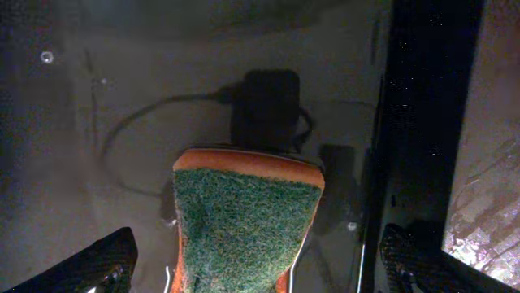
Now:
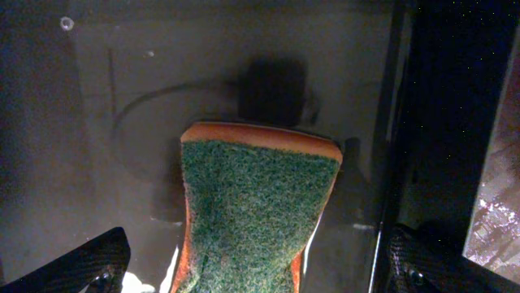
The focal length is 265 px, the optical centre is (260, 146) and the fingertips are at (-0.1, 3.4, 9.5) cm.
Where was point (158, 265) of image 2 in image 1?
[153, 284]
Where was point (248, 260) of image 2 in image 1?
[235, 282]
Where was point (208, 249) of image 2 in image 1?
[199, 271]
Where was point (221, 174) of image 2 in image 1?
[210, 200]
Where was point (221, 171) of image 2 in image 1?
[210, 197]
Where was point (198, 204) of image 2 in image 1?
[190, 229]
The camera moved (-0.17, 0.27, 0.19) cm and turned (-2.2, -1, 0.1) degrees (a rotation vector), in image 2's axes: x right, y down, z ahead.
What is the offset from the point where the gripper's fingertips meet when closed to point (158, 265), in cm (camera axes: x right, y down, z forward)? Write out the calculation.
In image 1: (153, 284)
Lens distortion: small
Without the rotation = (153, 284) rotated by (2.2, 1, -0.1) degrees = (161, 271)
Disparity in y = 271 - 265 = 6 px, too small to triangulate
Depth by eye ≈ 12.3 cm
Right of the camera = (x - centre x) * depth / focal length = (158 - 260) * 12.3 / 265 = -4.7 cm
Down from the camera = (y - centre y) * depth / focal length = (265 - 146) * 12.3 / 265 = 5.5 cm
From the fingertips = (right, down, depth) - fingertips = (-4.7, 5.5, 12.3) - (-0.1, 3.4, 9.5) = (-4.6, 2.1, 2.8) cm
Between the fingers? no
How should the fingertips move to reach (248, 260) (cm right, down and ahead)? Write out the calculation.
In image 1: (235, 282)
Lens distortion: small
Without the rotation = (235, 282) rotated by (2.2, 1, -0.1) degrees = (240, 269)
Disparity in y = 269 - 260 = 9 px, too small to triangulate
Depth by eye ≈ 9.5 cm
Right of the camera = (x - centre x) * depth / focal length = (248 - 260) * 9.5 / 265 = -0.4 cm
Down from the camera = (y - centre y) * depth / focal length = (260 - 146) * 9.5 / 265 = 4.1 cm
From the fingertips = (right, down, depth) - fingertips = (-0.4, 4.1, 9.5) - (-0.1, 3.4, 9.5) = (-0.3, 0.7, 0.0) cm
Between the fingers? yes
